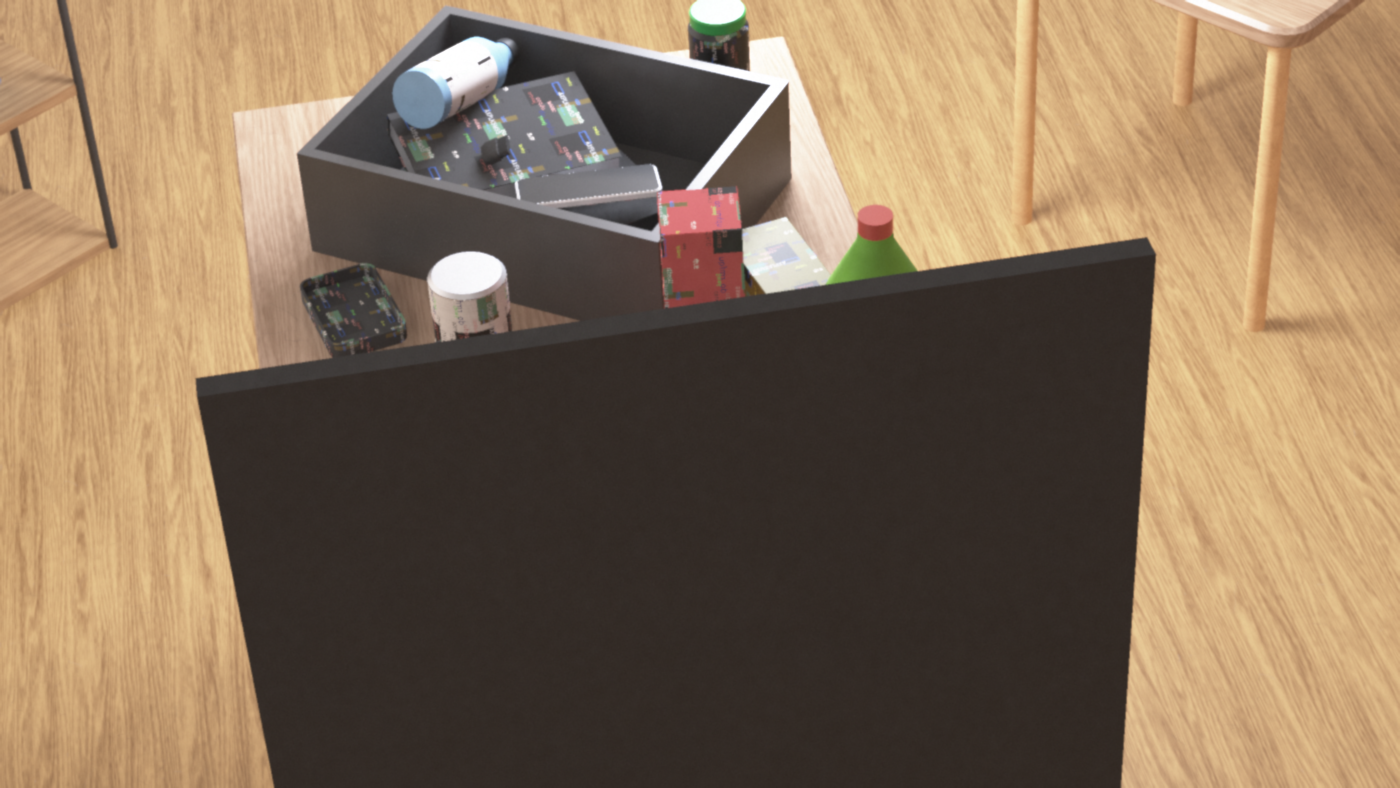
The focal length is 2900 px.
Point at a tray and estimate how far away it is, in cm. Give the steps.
Location: (353, 310)
Edge pixels: (313, 322), (393, 299)
Size in the image = √((393 - 313)² + (322 - 299)²) = 83 px
Physical size ≈ 8.2 cm
Distance from the camera = focal length × physical size / size in the image = 2900 × 8.2 / 83 = 286.5 cm
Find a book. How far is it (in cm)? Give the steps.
Location: (533, 128)
Edge pixels: (404, 167), (601, 121)
Size in the image = √((601 - 404)² + (167 - 121)²) = 202 px
Physical size ≈ 21.0 cm
Distance from the camera = focal length × physical size / size in the image = 2900 × 21.0 / 202 = 301.5 cm
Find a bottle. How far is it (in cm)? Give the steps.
Location: (453, 80)
Edge pixels: (443, 52), (470, 104)
Size in the image = √((470 - 443)² + (104 - 52)²) = 59 px
Physical size ≈ 5.9 cm
Distance from the camera = focal length × physical size / size in the image = 2900 × 5.9 / 59 = 290.0 cm
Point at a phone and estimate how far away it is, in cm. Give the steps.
Location: (591, 187)
Edge pixels: (517, 196), (659, 180)
Size in the image = √((659 - 517)² + (196 - 180)²) = 143 px
Physical size ≈ 14.1 cm
Distance from the camera = focal length × physical size / size in the image = 2900 × 14.1 / 143 = 285.9 cm
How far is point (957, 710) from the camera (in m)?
2.158
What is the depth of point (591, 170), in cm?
292.8
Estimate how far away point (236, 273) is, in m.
3.984
